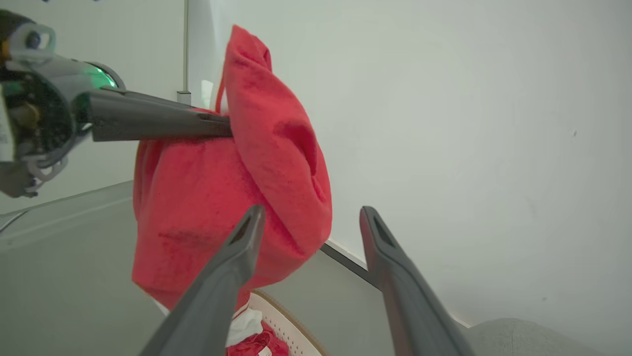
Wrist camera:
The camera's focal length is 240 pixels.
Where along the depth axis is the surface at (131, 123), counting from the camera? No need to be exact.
It's about 12cm away.
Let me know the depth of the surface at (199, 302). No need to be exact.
The surface at (199, 302) sits about 6cm away.
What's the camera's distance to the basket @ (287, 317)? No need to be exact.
49cm or so.
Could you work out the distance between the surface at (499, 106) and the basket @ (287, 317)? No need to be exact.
About 61cm, straight-line.
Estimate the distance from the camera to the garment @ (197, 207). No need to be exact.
It's roughly 13cm from the lens.
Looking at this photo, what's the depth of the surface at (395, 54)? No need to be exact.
Depth: 57cm.
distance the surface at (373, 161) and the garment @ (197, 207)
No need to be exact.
They're about 61cm apart.
